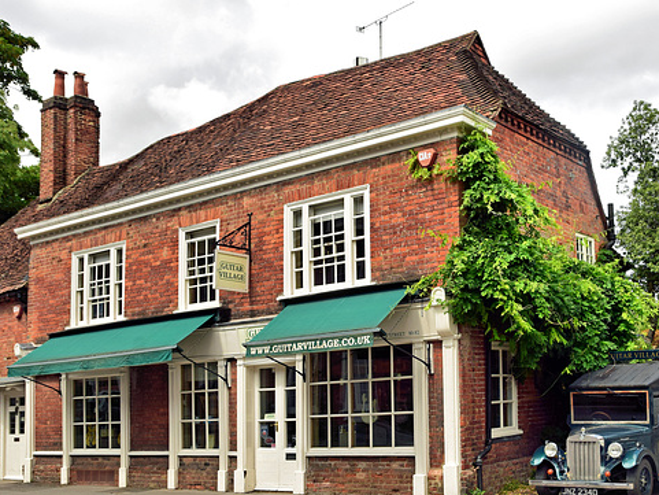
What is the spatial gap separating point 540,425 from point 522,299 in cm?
329

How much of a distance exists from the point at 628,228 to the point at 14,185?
1003 inches

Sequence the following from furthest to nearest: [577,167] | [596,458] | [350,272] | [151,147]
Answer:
1. [151,147]
2. [577,167]
3. [350,272]
4. [596,458]

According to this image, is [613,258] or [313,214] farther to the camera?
[613,258]

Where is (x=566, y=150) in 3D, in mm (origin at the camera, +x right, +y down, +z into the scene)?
(5205, -2137, 17885)

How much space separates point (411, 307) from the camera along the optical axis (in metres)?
13.8

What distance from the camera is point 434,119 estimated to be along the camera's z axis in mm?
13709

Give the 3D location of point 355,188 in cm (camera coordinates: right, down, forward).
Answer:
(48, -107, 1493)

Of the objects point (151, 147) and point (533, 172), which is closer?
point (533, 172)

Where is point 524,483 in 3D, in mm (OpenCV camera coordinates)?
(3448, 4176, 14309)

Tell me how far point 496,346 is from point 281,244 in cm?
462

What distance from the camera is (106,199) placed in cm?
2051

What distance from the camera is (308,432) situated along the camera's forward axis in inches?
595

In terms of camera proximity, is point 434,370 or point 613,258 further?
point 613,258

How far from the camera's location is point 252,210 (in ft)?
54.8

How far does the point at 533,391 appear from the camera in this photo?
50.2 feet

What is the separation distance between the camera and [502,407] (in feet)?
47.4

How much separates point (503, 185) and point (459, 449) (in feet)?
14.2

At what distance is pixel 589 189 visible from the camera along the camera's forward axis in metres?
18.9

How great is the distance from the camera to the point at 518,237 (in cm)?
1372

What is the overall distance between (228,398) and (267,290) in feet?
7.85

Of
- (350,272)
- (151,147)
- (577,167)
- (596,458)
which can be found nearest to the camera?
(596,458)

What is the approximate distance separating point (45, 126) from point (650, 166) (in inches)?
770
